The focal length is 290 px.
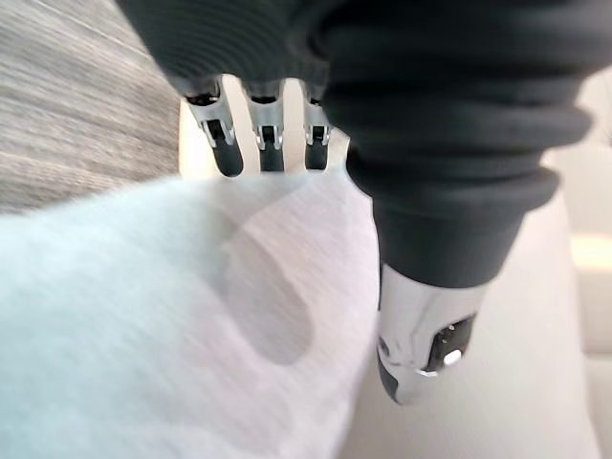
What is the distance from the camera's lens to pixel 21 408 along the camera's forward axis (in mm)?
96

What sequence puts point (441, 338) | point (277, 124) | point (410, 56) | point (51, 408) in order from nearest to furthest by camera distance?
point (410, 56) < point (441, 338) < point (51, 408) < point (277, 124)

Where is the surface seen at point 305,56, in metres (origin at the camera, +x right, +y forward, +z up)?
(-0.001, 0.065, 0.040)

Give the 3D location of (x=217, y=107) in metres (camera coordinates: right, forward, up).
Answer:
(-0.046, 0.141, 0.062)

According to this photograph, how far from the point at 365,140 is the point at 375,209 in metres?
0.02

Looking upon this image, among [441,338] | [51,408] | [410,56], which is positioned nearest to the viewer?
[410,56]

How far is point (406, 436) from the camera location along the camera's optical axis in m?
0.15

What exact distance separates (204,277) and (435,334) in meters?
0.10

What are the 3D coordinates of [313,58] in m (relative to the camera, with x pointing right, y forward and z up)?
(0.000, 0.063, 0.038)

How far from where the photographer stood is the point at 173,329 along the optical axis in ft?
0.39

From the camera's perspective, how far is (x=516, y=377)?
0.18 metres

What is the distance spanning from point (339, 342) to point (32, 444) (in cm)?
11.3

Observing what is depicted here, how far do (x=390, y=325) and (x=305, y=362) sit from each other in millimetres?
69

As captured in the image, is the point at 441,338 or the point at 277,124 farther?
the point at 277,124

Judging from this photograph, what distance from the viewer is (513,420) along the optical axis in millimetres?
166

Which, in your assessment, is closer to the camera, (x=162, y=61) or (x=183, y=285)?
(x=162, y=61)

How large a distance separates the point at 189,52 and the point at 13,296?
0.360 ft

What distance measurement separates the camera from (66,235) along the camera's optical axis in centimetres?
12.0

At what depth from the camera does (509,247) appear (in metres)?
0.06

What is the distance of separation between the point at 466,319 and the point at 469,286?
0.47 inches

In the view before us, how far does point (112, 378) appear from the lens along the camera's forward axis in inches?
4.20

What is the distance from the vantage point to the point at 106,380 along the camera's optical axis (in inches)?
4.17
